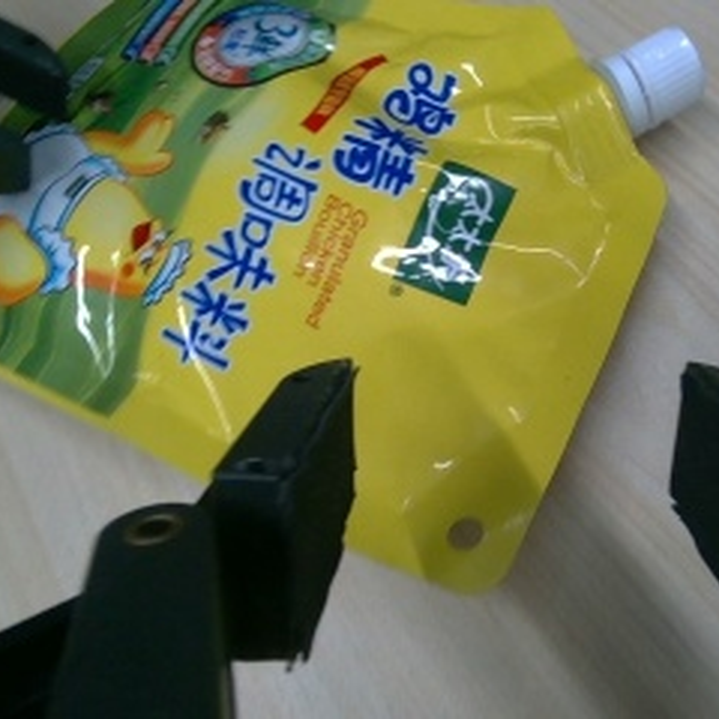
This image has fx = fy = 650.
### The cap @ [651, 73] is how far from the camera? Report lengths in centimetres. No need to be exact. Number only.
16

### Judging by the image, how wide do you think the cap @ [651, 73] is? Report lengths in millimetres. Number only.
24

